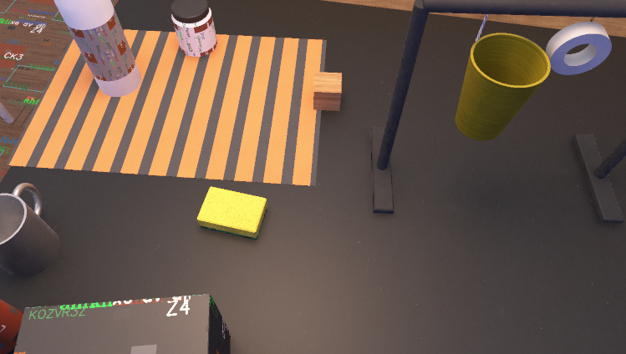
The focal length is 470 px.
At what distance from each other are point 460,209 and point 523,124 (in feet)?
0.707

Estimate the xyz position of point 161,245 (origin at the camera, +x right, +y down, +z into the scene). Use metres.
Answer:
(-0.220, 0.099, 0.674)

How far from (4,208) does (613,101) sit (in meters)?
0.990

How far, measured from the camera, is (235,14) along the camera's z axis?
3.123 ft

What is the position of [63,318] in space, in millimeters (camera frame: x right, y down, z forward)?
(-248, 141, 459)

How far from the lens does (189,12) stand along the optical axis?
0.808 meters

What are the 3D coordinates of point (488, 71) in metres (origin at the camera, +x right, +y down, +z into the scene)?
(0.212, -0.128, 0.571)

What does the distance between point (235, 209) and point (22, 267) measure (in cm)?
29.4

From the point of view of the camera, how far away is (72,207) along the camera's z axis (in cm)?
70.5

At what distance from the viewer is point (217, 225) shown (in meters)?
0.667

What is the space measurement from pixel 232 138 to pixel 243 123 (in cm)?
3.5

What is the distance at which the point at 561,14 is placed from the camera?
484mm

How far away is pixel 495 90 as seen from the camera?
1.641ft

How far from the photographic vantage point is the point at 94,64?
0.761m

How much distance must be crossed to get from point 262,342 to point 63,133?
1.615ft

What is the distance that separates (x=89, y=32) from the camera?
0.705 metres

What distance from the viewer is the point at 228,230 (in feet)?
2.208
